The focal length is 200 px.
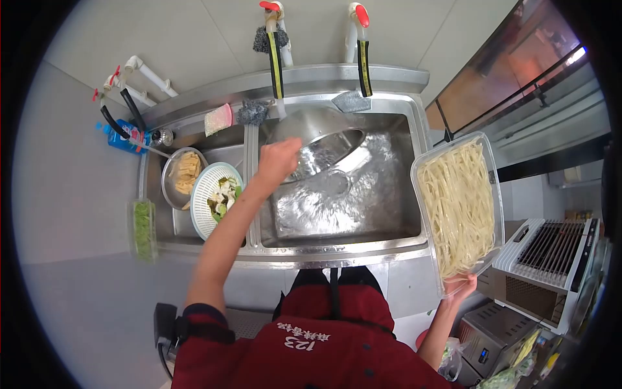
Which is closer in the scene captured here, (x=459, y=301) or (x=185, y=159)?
(x=459, y=301)

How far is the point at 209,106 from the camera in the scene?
595 millimetres

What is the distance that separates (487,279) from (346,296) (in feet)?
4.331

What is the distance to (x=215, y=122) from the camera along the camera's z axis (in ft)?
1.947

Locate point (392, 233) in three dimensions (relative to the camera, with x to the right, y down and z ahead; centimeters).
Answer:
(31.0, 15.9, 74.4)

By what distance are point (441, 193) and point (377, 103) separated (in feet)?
1.439

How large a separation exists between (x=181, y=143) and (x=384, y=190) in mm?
887

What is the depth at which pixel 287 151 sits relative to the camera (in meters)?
0.338

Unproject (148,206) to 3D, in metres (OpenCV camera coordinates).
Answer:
(-0.652, 0.051, 0.573)

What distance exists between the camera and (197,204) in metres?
0.707

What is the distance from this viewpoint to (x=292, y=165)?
362 mm

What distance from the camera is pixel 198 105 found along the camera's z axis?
58.6 cm

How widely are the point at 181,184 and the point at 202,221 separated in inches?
7.67

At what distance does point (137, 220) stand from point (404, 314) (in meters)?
1.806

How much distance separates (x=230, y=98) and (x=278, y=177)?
1.518 ft

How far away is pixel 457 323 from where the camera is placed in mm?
1033

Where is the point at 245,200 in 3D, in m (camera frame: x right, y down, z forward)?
(-0.125, 0.012, 0.340)

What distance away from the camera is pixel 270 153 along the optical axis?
34.3 cm

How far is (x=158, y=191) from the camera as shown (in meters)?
0.722
